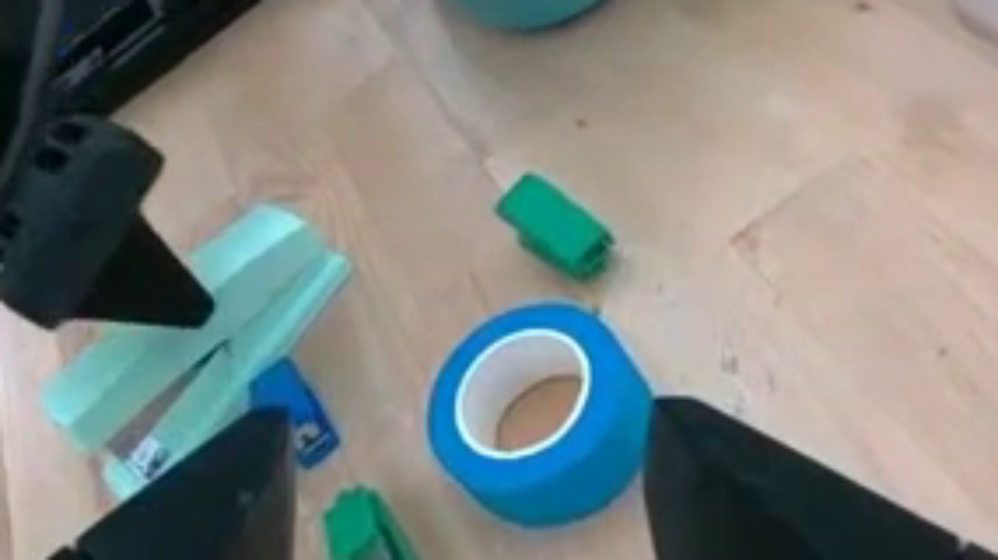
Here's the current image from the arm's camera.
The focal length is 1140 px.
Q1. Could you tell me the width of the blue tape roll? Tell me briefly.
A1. Just about 6.1 centimetres.

